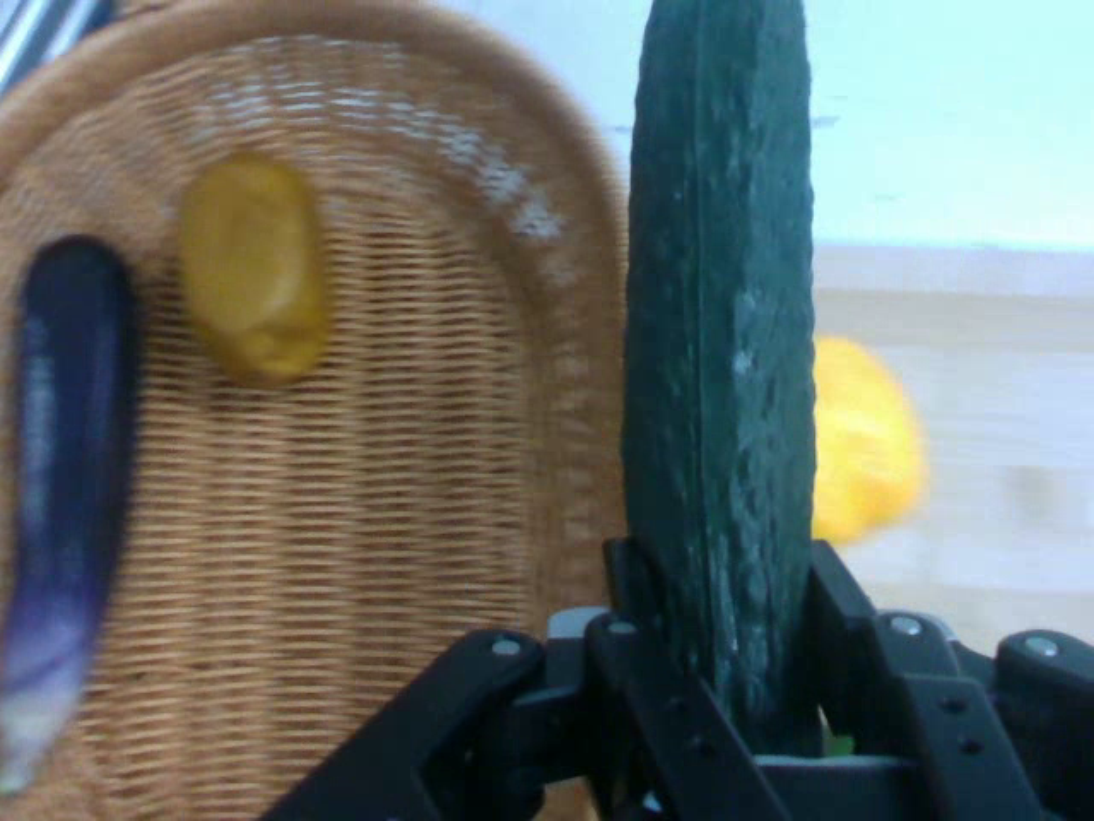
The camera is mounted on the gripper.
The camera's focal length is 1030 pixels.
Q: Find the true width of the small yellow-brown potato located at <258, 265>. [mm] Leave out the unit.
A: 52
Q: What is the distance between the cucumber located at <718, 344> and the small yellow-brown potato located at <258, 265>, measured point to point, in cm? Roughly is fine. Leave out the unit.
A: 25
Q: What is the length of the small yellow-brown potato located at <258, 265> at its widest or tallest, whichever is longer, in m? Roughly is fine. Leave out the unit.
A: 0.09
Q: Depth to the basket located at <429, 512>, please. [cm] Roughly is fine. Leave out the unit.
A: 39
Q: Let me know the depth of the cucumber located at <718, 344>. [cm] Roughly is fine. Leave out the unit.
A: 15
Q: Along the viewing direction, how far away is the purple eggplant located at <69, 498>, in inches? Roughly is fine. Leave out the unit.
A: 14
